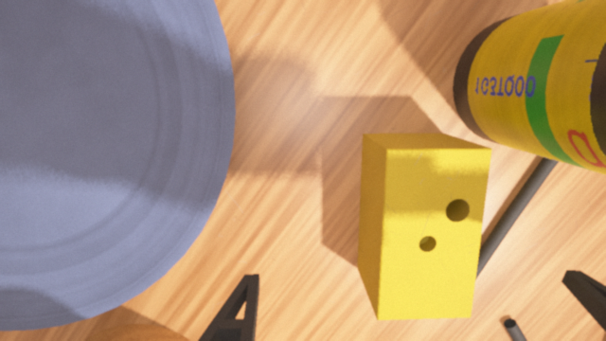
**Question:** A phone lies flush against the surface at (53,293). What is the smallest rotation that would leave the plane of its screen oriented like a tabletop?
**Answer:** 21°

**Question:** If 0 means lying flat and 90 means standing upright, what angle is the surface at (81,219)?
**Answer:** 0°

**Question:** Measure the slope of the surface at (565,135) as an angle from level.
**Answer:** 90°

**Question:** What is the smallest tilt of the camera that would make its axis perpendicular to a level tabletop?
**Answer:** 14°

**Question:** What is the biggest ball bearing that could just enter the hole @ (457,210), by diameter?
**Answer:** 0.01 m

